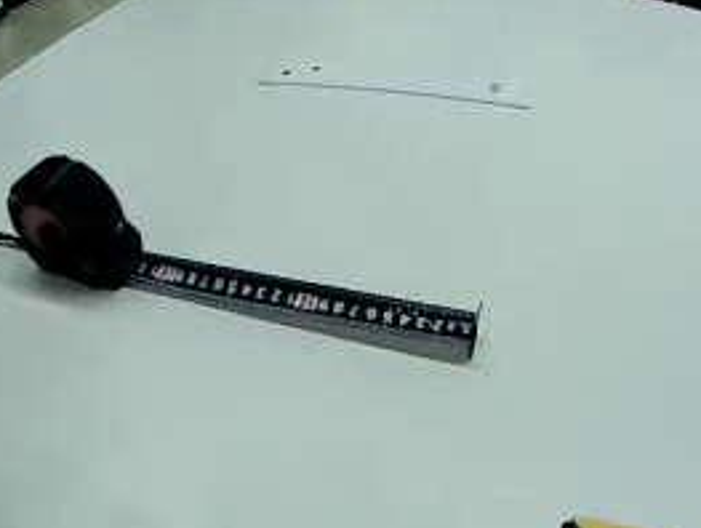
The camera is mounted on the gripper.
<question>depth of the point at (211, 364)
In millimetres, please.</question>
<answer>Approximately 318 mm.</answer>
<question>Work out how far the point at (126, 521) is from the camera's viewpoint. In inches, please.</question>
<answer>Approximately 9.5 in.</answer>
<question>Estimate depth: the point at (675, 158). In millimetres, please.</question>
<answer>Approximately 475 mm.</answer>
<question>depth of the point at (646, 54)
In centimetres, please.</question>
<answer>Approximately 67.5 cm.</answer>
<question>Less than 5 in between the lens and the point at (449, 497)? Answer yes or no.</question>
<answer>No.</answer>
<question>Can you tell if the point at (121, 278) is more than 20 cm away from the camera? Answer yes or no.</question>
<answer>Yes.</answer>
